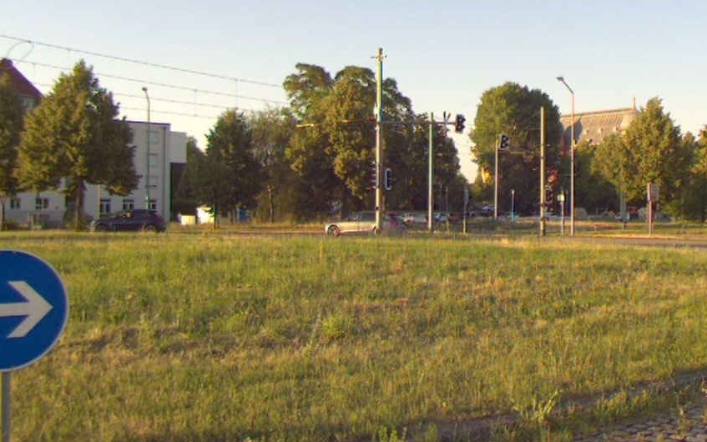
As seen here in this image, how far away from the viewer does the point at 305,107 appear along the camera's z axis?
65.5 metres

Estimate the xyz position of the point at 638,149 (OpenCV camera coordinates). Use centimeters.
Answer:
(2147, -516, 6005)

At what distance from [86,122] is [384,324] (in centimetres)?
5707

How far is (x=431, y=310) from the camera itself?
8.94 metres

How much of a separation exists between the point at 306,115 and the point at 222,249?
1888 inches

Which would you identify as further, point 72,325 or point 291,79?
point 291,79

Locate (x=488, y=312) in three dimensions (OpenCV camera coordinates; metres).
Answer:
(1.47, 0.95, 8.84)

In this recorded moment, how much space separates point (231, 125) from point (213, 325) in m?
66.6

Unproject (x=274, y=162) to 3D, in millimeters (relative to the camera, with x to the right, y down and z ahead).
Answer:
(-7190, -5241, 76496)

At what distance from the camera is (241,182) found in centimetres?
7359

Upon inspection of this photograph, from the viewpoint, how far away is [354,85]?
62939 mm

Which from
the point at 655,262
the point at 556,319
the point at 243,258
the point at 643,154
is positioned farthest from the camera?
the point at 643,154

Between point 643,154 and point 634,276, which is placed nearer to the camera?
point 634,276

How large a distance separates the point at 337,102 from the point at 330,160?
419 centimetres

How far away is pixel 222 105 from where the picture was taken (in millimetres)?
74348

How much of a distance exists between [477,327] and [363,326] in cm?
109

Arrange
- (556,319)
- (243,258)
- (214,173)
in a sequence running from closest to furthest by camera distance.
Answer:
(556,319) < (243,258) < (214,173)

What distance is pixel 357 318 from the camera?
8.17 metres

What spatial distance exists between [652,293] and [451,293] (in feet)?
8.70

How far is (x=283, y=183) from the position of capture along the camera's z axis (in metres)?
77.2

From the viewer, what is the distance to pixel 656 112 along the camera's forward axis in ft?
202

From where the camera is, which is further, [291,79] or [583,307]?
[291,79]

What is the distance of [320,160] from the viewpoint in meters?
62.5
